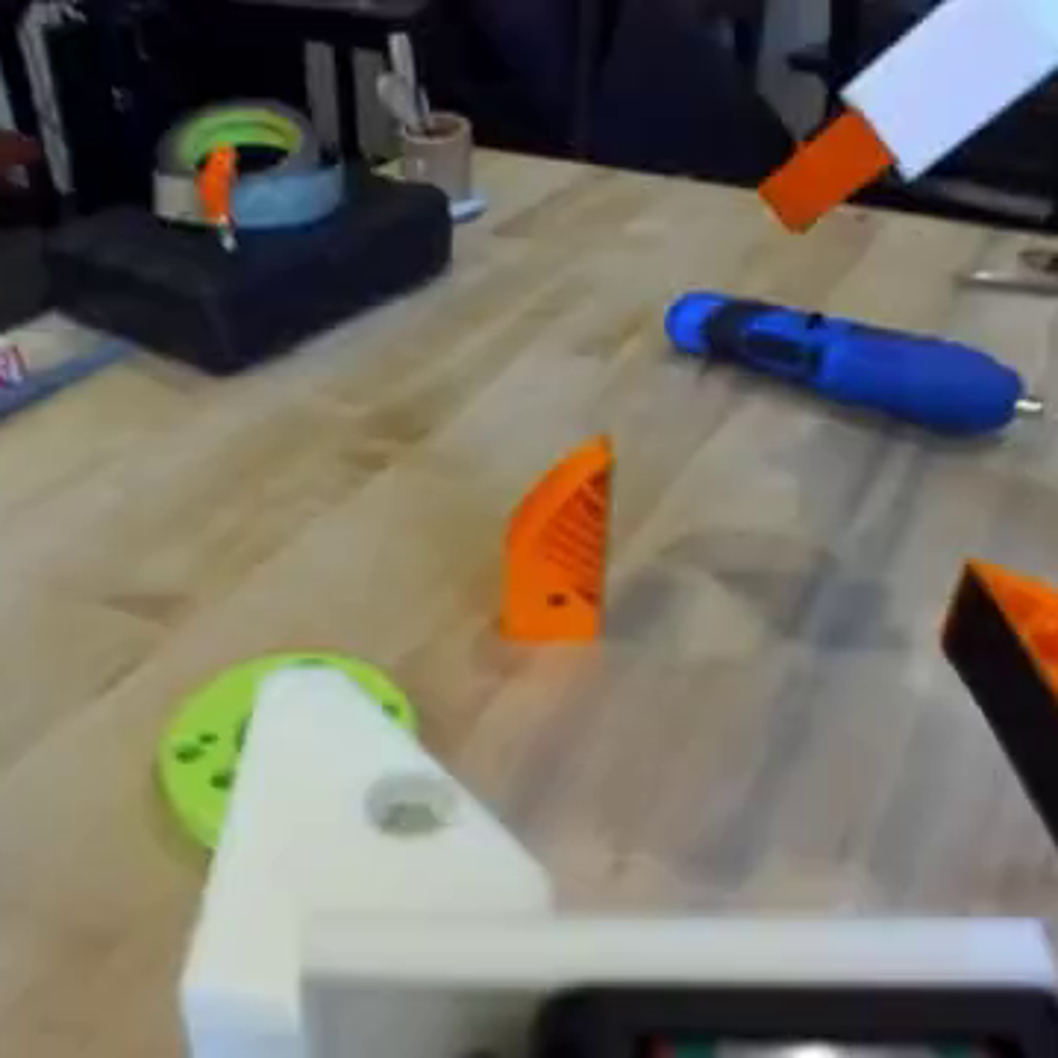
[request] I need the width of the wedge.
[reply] around 40 mm
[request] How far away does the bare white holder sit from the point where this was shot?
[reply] around 101 mm
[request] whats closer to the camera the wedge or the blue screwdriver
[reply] the wedge
